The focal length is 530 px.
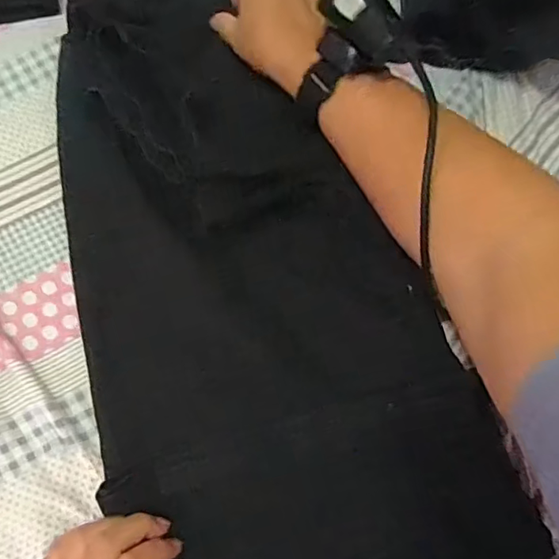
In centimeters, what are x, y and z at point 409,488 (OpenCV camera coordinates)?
(8.2, 13.5, 33.2)

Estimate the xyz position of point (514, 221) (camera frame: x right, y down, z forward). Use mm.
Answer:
(125, -29, 303)

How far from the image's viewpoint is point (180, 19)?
436 mm

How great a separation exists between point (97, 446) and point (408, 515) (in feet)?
0.684

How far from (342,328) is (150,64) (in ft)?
0.802

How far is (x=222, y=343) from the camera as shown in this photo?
0.366 metres

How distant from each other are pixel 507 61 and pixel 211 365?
31.6 cm

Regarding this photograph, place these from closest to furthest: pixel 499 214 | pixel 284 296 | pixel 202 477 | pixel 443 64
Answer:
pixel 499 214
pixel 202 477
pixel 284 296
pixel 443 64

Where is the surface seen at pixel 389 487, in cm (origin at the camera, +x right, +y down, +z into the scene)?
(7.0, 13.6, 33.4)

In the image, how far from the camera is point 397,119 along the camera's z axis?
1.145ft

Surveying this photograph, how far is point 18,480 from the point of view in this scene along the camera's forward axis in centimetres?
32.5

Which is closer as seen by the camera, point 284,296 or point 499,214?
point 499,214

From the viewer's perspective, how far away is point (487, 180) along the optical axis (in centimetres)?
31.7

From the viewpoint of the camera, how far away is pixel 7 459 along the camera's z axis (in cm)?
33.0

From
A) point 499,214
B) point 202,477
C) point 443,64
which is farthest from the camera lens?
point 443,64

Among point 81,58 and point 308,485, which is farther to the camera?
point 81,58

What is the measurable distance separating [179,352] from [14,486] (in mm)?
141

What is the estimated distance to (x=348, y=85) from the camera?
372 millimetres

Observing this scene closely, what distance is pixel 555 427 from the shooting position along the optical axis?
0.239 m

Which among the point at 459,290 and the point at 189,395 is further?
the point at 189,395

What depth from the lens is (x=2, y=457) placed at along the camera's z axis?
0.330 meters

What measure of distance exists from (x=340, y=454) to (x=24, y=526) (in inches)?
8.35

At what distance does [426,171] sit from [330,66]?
0.108 metres
